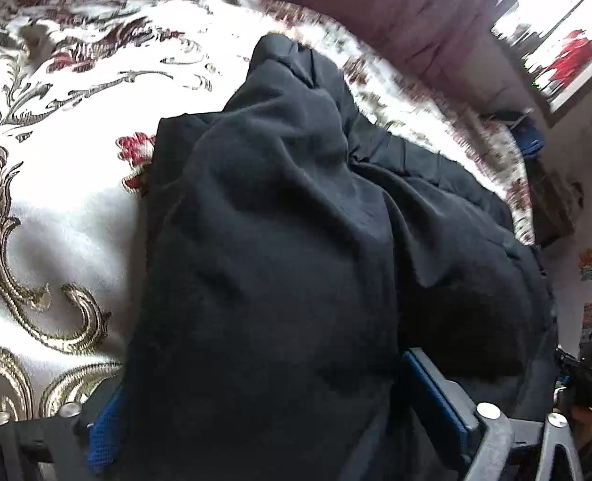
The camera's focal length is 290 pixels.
1. If I'm looking through this camera, how far away is the point at <188, 344>?
[a] 4.8cm
[b] 3.4cm
[c] 6.9cm
c
2. So which is further, the point at <311, 258> or the point at <451, 85>?
[a] the point at <311, 258>
[b] the point at <451, 85>
b
3. What depth would a depth sensor at the camera report for the point at <316, 288>?
[a] 6.1cm
[b] 8.6cm
b
4. How far does the camera sit from the point at <400, 369>?
[a] 48.1cm
[b] 16.5cm
[c] 28.2cm
[d] 9.7cm
d
5. Work out how far the point at <415, 55> is from the camera's viewpoint.
[a] 132.6cm
[b] 65.2cm
[c] 93.0cm
c
6. What's the depth of the point at <255, 350> in this frame?
[a] 12.4cm
[b] 7.3cm
b
